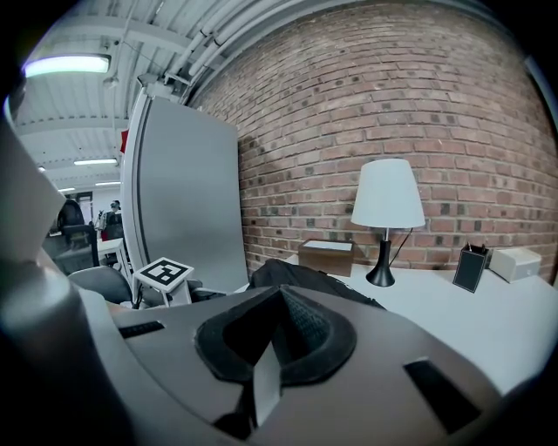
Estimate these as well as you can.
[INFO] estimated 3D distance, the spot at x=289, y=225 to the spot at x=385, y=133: 59 cm
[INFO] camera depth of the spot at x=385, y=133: 37 cm
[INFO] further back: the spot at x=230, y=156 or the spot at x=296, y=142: the spot at x=230, y=156
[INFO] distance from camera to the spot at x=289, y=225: 67 cm
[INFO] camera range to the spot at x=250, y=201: 80 cm
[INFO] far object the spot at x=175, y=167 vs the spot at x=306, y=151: the spot at x=306, y=151
